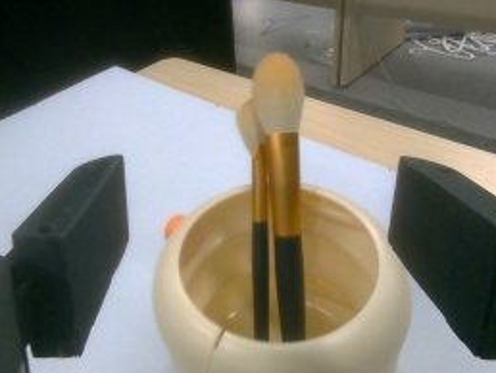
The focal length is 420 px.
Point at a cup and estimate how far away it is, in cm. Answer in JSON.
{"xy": [358, 289], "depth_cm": 18.9}
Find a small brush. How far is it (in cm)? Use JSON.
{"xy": [250, 129], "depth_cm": 18.7}
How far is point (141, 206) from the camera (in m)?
0.34
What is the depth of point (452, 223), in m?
0.08
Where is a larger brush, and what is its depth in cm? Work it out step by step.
Position in the image: (279, 93)
Edge pixels: (277, 54), (279, 316)
Apparent size = sqrt((279 - 277)^2 + (316 - 54)^2) = 262 px
Actual size: about 11.4 cm
Distance = focal length * actual size / apparent size = 420 * 11.4 / 262 = 18.3 cm
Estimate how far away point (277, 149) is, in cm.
18.1
